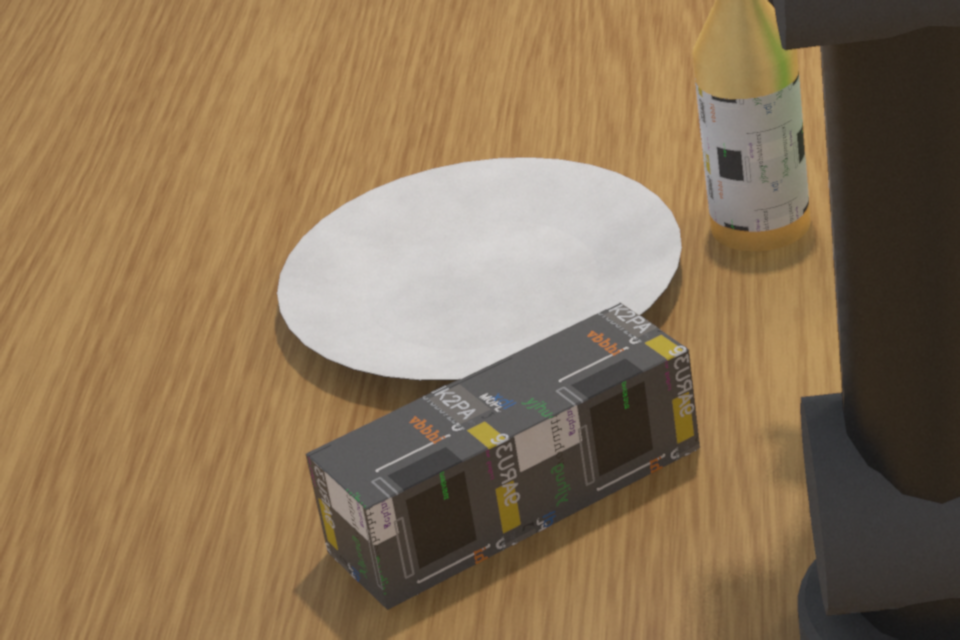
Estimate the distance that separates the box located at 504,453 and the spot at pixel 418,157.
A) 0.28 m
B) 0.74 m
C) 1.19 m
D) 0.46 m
D
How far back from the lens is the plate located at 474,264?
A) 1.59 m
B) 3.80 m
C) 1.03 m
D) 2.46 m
A
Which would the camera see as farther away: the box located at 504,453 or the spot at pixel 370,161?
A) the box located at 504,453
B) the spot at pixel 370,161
B
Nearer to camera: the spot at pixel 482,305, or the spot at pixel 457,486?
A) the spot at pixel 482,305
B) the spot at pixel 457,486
B
